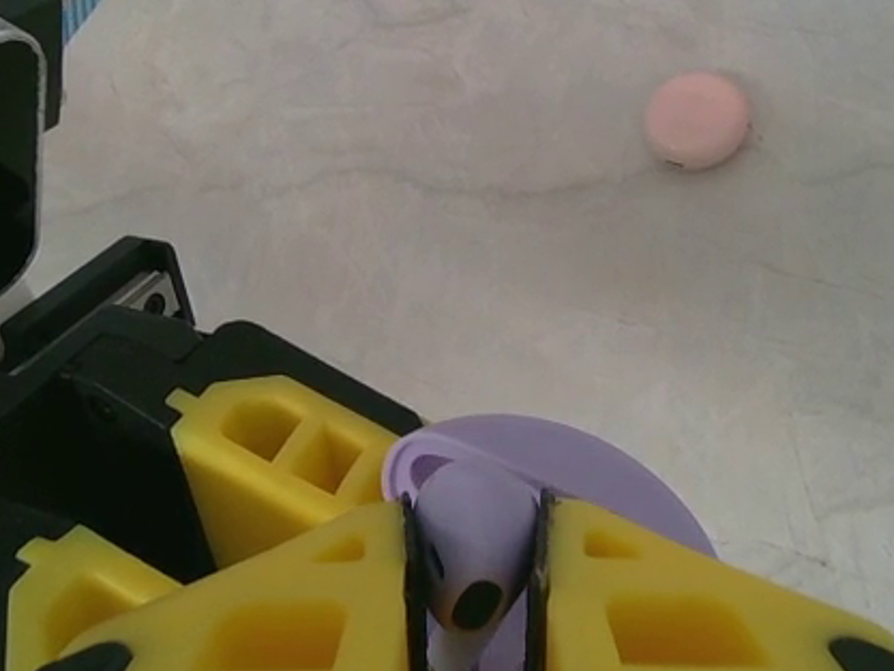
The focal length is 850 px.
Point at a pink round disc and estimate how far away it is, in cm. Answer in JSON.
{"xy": [697, 112], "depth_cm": 40.1}
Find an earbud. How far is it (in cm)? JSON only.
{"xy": [474, 511], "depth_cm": 8.3}
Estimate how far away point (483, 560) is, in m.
0.082
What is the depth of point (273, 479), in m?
0.120
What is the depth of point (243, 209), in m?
0.511
